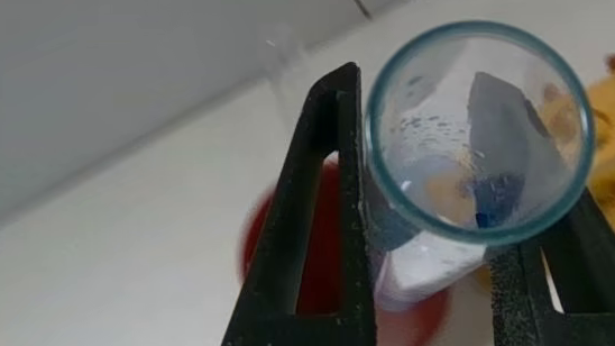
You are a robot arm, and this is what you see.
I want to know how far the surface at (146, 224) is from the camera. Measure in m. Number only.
0.522
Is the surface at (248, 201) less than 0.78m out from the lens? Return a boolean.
True
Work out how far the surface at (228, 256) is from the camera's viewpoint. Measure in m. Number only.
0.476
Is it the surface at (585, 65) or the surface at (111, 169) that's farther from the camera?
surface at (111, 169)
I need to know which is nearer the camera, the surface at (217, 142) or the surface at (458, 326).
surface at (458, 326)
